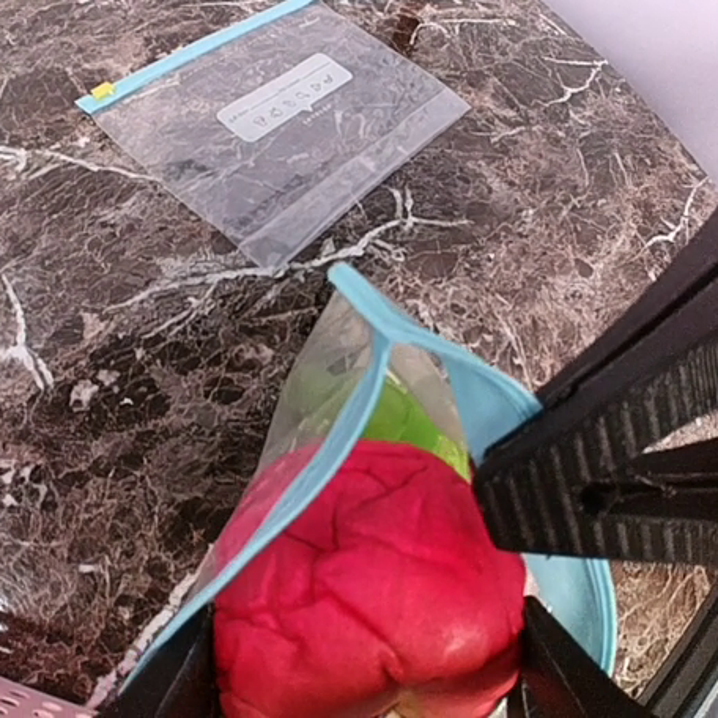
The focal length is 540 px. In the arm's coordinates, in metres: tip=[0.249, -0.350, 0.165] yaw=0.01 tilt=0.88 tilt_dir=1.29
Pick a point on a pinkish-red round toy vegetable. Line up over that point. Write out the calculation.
Pinkish-red round toy vegetable: pixel (381, 606)
Spot straight below the gripper: (369, 628)
Gap right in the picture ~ -0.007 m (measured in the arm's xy plane; from this camera angle, the point appears right of the landing spot)
Gap up in the picture ~ 0.006 m
Picture right, in the arm's axes = (cos(yaw), sin(yaw)) = (cos(0.01), sin(0.01)) = (1.000, 0.010)
Picture up, in the arm's axes = (-sin(yaw), cos(yaw)) = (-0.010, 1.000)
Move = gap right * picture right + gap up * picture up = -0.007 * (1.000, 0.010) + 0.006 * (-0.010, 1.000) = (-0.007, 0.006) m
Goal = tip + move = (0.249, -0.350) + (-0.007, 0.006) = (0.242, -0.344) m
Length of the move = sqrt((-0.007)**2 + 0.006**2) = 0.009 m
Lined up before moving (within 0.02 m)? 0.009 < 0.02, so yes
